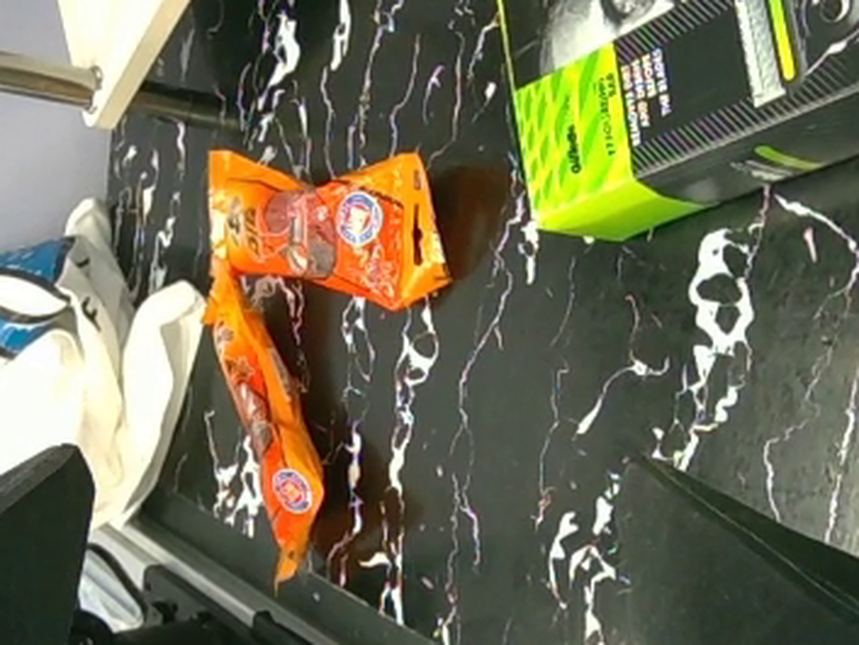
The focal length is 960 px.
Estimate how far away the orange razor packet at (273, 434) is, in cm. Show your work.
Physical size ≈ 16.7 cm
Endpoints: (230, 270), (306, 554)
Apparent size = √((306 − 230)² + (554 − 270)²) = 294 px
Depth = focal length × physical size ÷ apparent size = 960 × 16.7 ÷ 294 = 54.5 cm
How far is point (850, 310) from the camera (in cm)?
30.2
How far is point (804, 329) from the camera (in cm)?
31.4
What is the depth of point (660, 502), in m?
0.129
